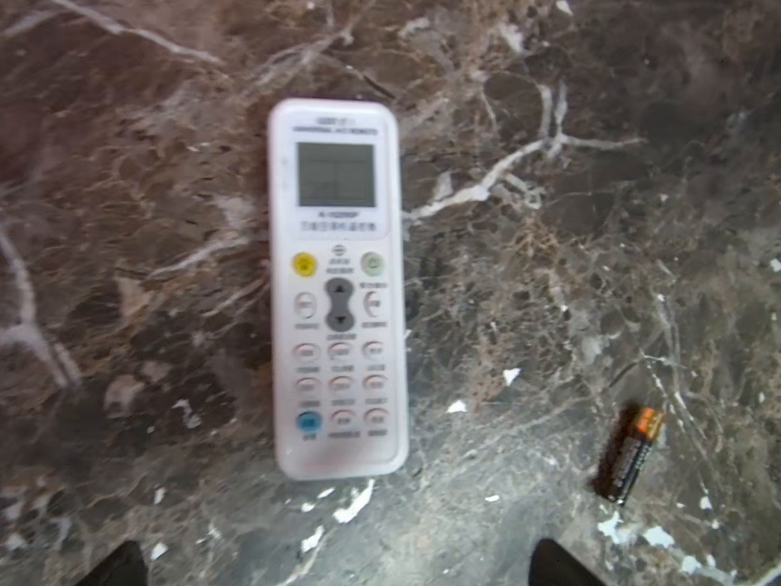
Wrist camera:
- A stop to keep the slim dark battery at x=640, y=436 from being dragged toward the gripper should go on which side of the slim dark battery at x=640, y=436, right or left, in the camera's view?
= left
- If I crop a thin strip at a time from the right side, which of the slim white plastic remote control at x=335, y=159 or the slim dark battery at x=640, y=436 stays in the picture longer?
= the slim white plastic remote control
